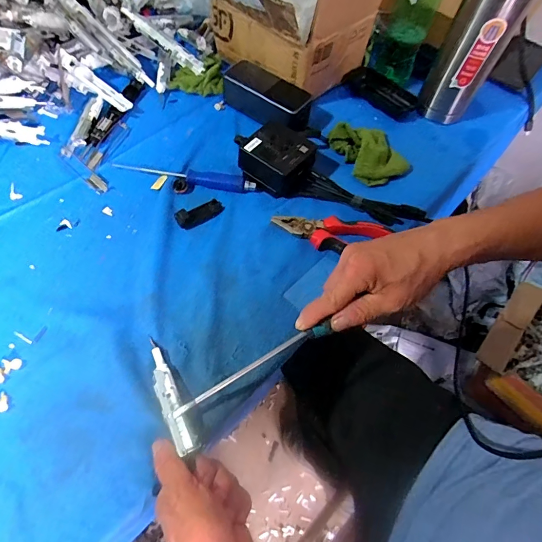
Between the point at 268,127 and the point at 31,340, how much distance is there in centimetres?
36.3

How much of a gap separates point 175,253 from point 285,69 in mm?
314

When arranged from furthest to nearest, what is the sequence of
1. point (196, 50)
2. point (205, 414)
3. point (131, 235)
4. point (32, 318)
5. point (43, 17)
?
point (196, 50)
point (43, 17)
point (131, 235)
point (32, 318)
point (205, 414)

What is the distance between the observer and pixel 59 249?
43.4 centimetres

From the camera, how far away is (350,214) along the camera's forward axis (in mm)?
485

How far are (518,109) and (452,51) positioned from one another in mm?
156

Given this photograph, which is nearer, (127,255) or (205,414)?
(205,414)

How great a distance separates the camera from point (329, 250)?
45.3 centimetres

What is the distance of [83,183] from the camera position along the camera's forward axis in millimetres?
479

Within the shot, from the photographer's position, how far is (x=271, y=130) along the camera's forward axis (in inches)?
18.82

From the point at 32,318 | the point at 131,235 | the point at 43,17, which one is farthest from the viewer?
the point at 43,17

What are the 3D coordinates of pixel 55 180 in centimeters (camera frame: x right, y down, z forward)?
(-27.6, -11.7, 48.0)

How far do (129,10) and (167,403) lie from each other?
1.972 ft

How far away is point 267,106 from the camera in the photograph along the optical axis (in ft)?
1.742

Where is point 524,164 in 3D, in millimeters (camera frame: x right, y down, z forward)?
(572, -240, 845)

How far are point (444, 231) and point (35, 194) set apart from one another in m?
0.473

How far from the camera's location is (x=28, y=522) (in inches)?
12.05

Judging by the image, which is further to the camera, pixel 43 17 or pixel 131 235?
pixel 43 17

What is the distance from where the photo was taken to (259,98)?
1.738 feet

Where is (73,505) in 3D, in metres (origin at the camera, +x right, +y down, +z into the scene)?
(-0.166, 0.197, 0.314)

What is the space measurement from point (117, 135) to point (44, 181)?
11.3 cm

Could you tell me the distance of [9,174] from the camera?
1.576 ft

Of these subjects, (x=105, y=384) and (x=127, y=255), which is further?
(x=127, y=255)
